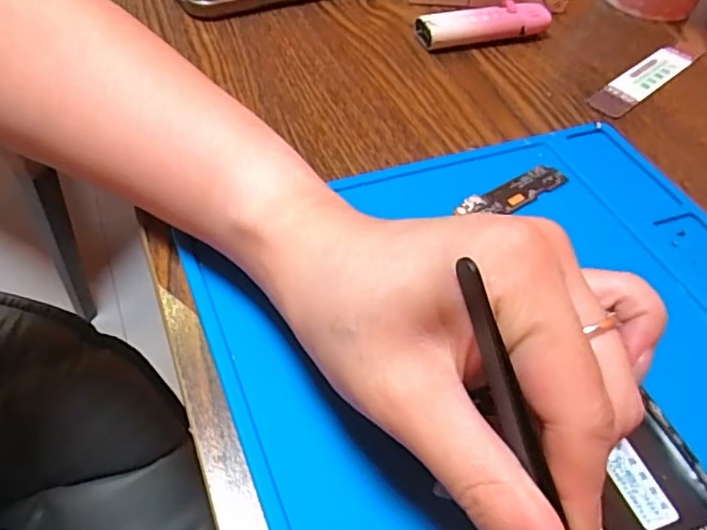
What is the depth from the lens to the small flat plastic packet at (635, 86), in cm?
34.8
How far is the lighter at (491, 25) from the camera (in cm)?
36.0
